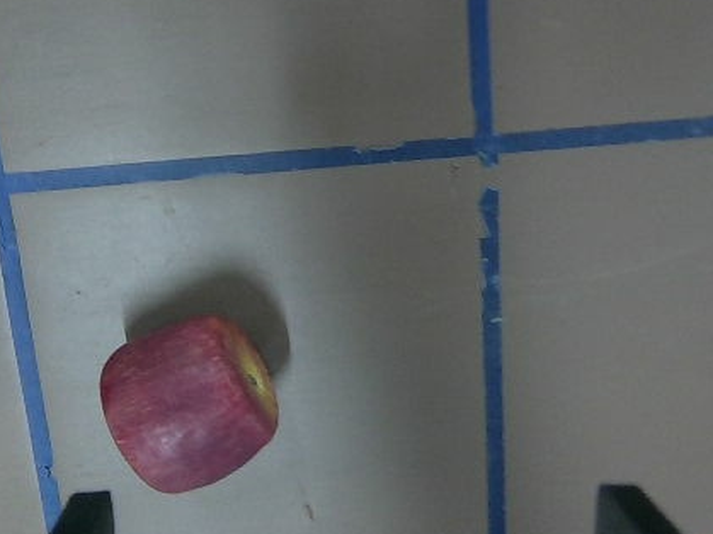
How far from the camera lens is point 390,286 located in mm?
409

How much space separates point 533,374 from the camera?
0.43 meters

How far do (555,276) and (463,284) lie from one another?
4.7 centimetres

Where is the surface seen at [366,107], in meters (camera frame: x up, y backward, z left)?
(0.077, -0.379, -0.005)

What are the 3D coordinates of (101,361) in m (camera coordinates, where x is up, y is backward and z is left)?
(-0.049, -0.405, 0.133)

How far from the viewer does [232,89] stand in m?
0.37

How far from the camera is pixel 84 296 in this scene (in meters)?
0.39

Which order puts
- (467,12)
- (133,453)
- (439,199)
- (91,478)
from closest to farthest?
1. (133,453)
2. (467,12)
3. (439,199)
4. (91,478)

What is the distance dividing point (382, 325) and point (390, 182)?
76mm

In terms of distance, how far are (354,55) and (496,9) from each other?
0.228 ft

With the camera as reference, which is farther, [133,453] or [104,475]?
[104,475]

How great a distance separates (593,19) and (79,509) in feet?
1.09

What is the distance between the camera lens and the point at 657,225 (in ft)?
1.36

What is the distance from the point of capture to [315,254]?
0.40 m

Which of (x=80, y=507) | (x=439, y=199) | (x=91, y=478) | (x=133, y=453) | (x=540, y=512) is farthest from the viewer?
(x=540, y=512)

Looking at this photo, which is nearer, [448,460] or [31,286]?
[31,286]

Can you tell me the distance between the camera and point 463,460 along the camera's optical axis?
0.45 m

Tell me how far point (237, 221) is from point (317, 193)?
4.2 cm

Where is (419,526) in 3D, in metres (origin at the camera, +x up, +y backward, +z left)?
(-0.145, -0.455, -0.034)

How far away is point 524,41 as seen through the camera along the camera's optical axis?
14.89 inches

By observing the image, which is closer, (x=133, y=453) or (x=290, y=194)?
(x=133, y=453)

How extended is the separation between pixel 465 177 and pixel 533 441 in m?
0.15

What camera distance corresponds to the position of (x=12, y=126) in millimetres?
363
